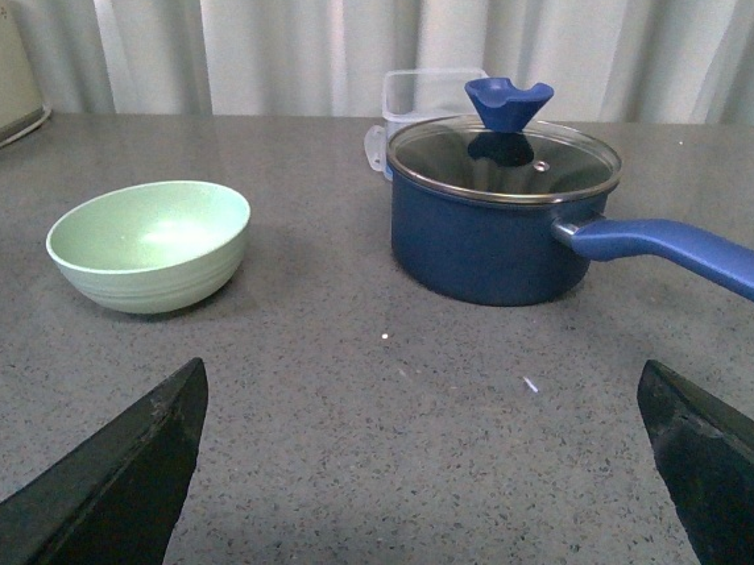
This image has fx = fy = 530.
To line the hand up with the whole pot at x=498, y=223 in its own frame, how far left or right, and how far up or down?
Right: 74 millimetres and down: 82 millimetres
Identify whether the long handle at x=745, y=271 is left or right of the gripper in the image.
Right
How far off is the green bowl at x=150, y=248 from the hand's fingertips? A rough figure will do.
Roughly 375 millimetres
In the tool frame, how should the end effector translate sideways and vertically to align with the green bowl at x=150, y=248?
Left: 187 millimetres and down: 138 millimetres
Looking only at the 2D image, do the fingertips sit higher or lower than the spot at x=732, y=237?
Lower
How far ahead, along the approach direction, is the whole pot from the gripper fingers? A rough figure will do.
Roughly 228 millimetres
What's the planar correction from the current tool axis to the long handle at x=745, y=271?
Right: 168 millimetres and down: 59 millimetres
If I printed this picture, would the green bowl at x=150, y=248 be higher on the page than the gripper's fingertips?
Yes
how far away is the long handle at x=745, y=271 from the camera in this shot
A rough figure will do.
Roughly 243 millimetres
